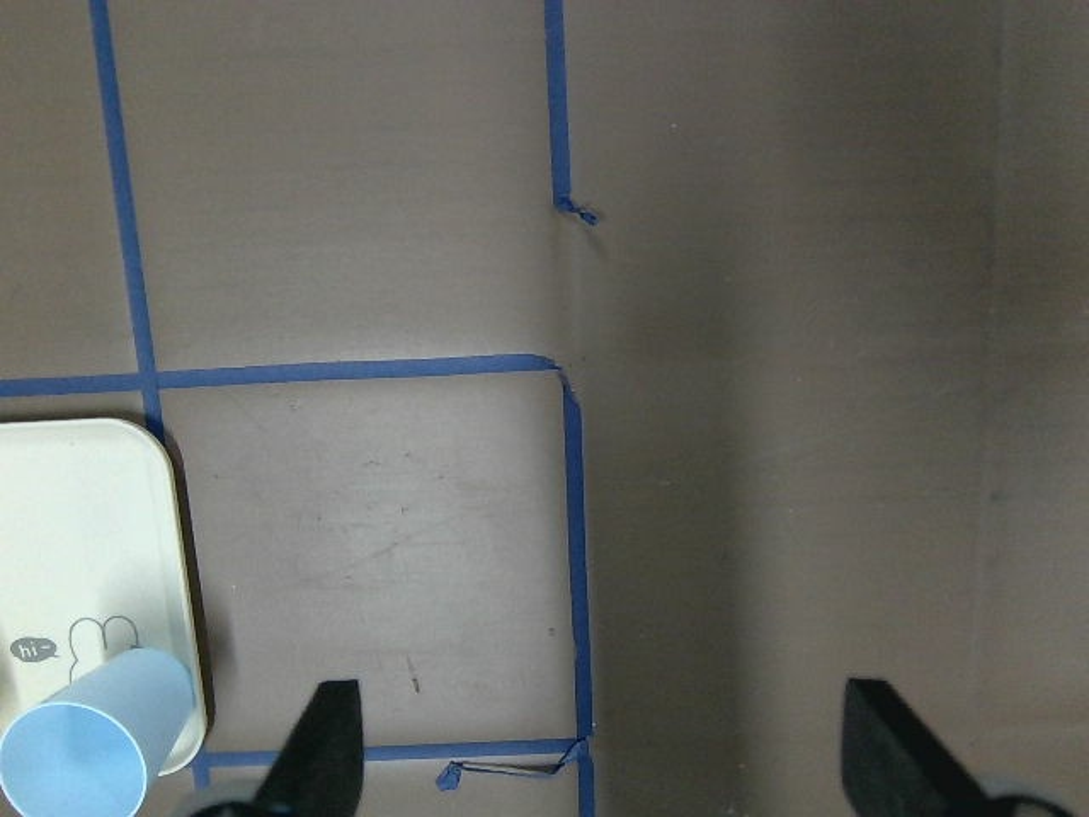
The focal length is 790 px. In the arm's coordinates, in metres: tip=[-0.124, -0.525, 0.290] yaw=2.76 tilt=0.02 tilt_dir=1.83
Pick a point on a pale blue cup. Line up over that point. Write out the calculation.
Pale blue cup: pixel (85, 753)
Going straight down, the gripper lands at: (568, 445)
Error right in the picture ≈ -0.281 m
Error up in the picture ≈ -0.165 m
Picture right, in the arm's axes = (cos(yaw), sin(yaw)) = (cos(2.76), sin(2.76)) = (-0.928, 0.372)
Picture up, in the arm's axes = (-sin(yaw), cos(yaw)) = (-0.372, -0.928)
Move = error right × picture right + error up × picture up = -0.281 × (-0.928, 0.372) + (-0.165) × (-0.372, -0.928) = (0.322, 0.049) m
New position = tip + move = (-0.124, -0.525) + (0.322, 0.049) = (0.198, -0.476) m
Distance to move = √(0.322² + 0.049²) = 0.326 m
Lined up before the move (within 0.02 m)? 0.326 ≥ 0.02, so no
